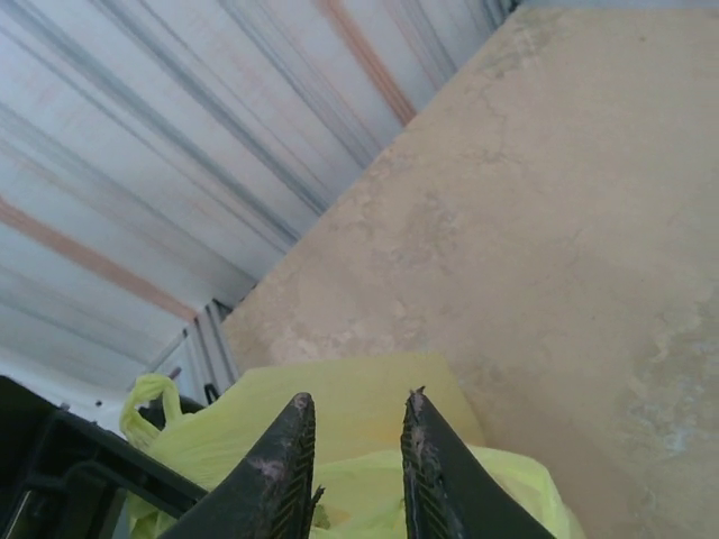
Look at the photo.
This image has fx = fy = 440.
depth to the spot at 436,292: 19.7 in.
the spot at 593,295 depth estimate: 15.4 in.
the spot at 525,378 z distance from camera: 15.3 in.
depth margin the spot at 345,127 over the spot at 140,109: 5.6 in.
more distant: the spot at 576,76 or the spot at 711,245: The spot at 576,76.
